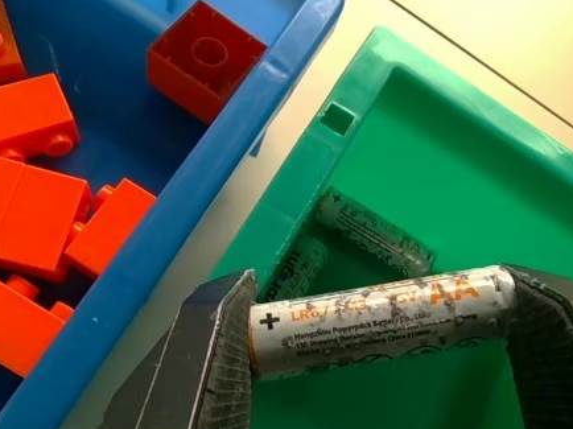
Question: Someone directly in front of the camera, looking back at it, wants to face the battery at <444, 312>. Should they turn right or left?
Answer: left

Question: With x growing to the right, is centre_x minus the battery at <444, 312>'s x greater than zero?
Answer: no

